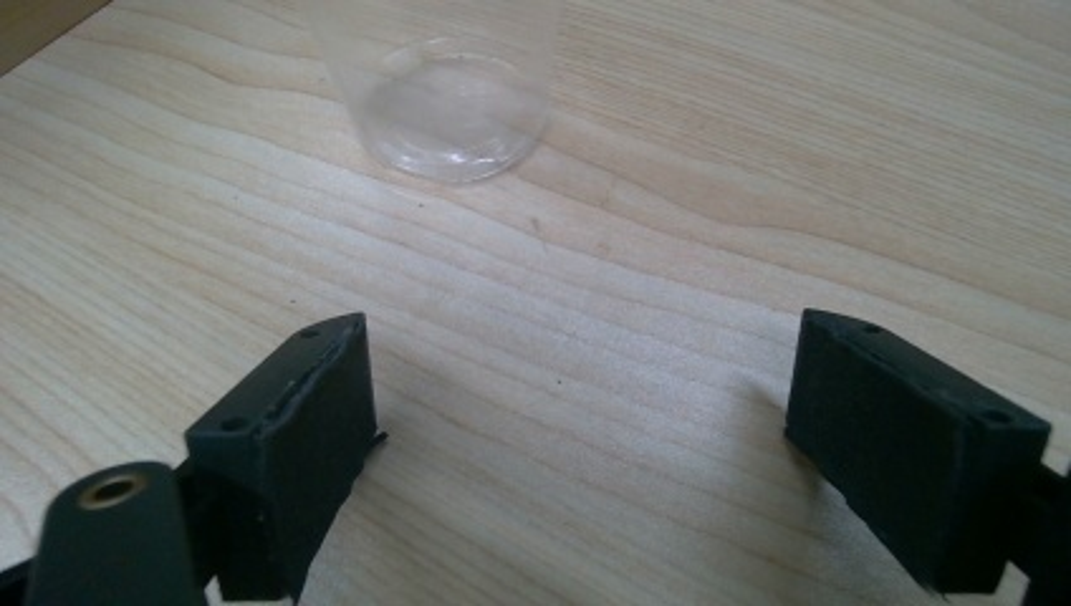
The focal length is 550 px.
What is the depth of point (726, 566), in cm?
9.0
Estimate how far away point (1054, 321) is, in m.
0.11
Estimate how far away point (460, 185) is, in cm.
13.0
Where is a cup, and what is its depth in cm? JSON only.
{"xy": [440, 64], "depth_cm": 11.6}
